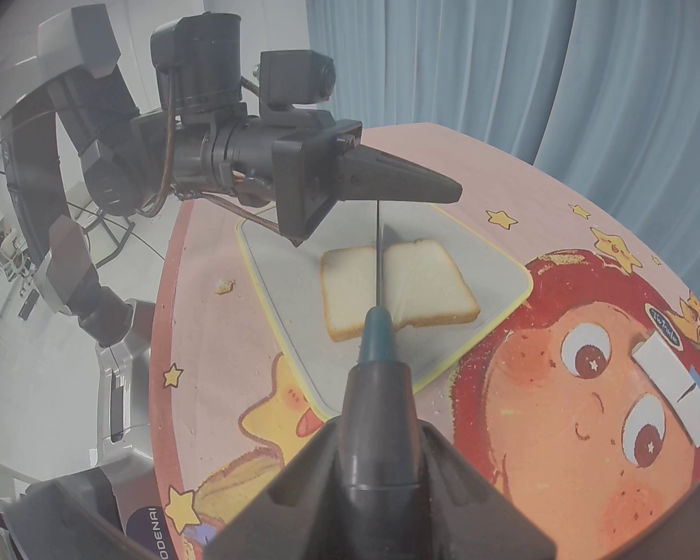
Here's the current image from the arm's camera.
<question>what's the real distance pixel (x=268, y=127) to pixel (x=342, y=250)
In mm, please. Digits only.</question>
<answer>104</answer>
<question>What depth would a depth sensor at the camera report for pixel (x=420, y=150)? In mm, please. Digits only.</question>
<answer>373</answer>
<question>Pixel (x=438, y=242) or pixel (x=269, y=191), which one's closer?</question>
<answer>pixel (x=269, y=191)</answer>
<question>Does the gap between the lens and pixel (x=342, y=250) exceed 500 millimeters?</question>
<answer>no</answer>
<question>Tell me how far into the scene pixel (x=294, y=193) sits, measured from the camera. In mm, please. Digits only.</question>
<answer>106</answer>
